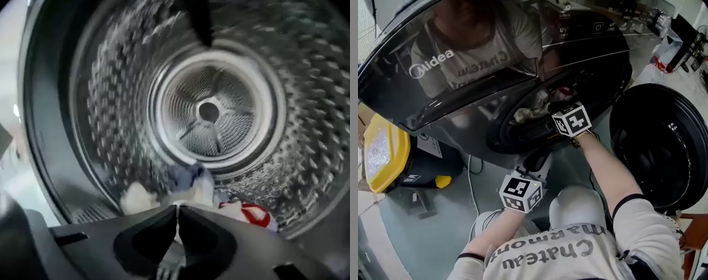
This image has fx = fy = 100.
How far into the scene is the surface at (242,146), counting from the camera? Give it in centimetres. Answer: around 39 centimeters
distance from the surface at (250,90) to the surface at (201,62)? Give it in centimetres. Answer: around 24 centimeters
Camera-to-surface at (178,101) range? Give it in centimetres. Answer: around 46 centimeters
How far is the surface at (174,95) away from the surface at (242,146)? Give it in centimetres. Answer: around 38 centimeters
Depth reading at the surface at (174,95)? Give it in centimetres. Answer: around 46 centimeters
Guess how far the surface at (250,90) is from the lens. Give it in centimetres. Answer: around 34 centimeters
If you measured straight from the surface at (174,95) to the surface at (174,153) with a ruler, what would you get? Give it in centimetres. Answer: around 27 centimeters
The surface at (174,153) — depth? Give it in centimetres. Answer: around 49 centimeters
